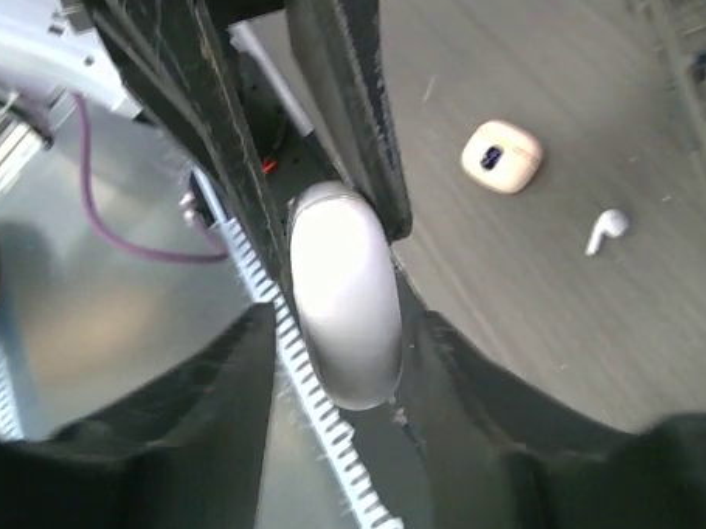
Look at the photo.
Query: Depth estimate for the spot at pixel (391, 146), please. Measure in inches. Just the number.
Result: 5.5
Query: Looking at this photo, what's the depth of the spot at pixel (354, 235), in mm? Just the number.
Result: 126
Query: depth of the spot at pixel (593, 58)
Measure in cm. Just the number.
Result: 42.1
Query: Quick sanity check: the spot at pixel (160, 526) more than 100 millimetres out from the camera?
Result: No
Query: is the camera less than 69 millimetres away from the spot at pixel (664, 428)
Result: Yes
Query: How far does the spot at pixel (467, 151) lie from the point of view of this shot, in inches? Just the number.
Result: 17.1
